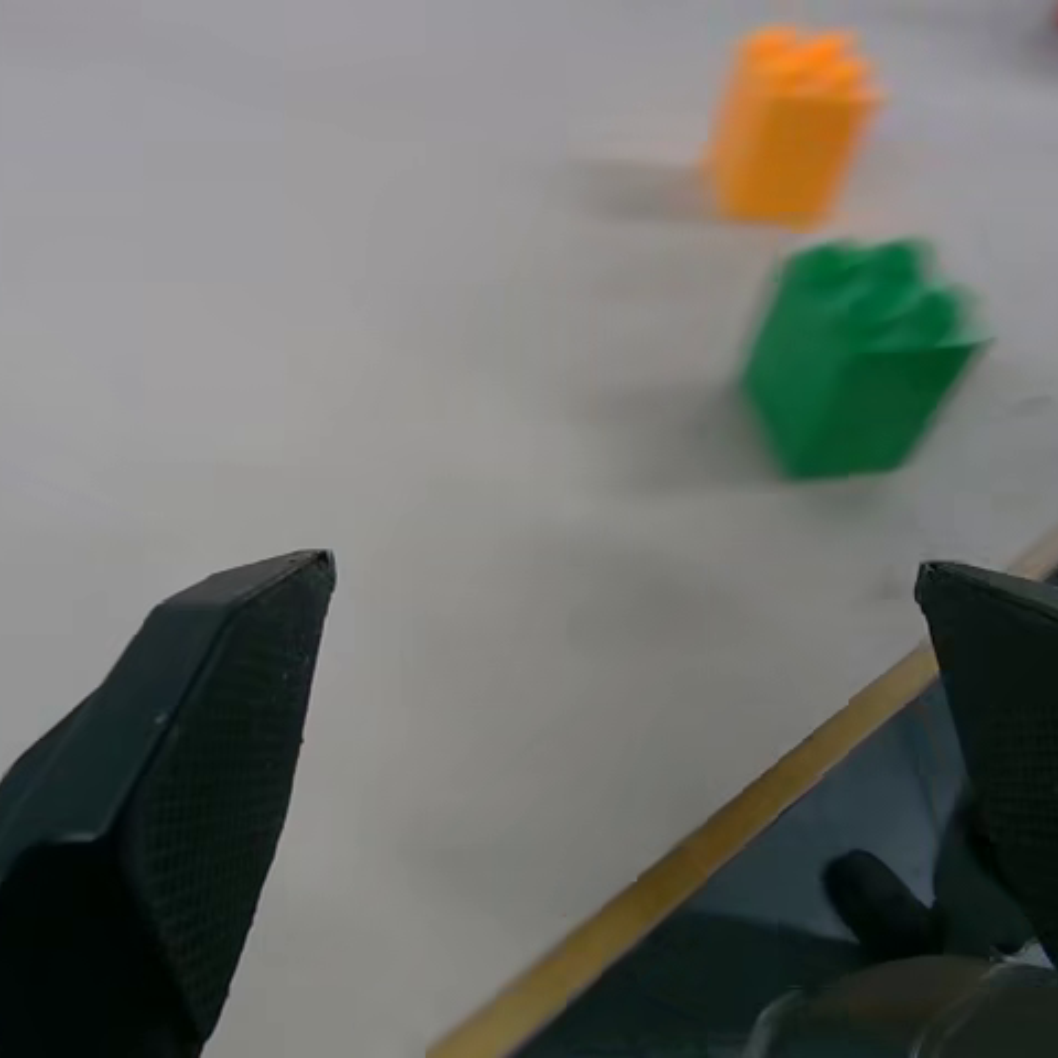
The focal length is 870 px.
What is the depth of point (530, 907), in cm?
12.6
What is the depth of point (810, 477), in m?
0.19
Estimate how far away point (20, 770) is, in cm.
6.3
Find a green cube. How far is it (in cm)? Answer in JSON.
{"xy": [862, 342], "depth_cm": 17.3}
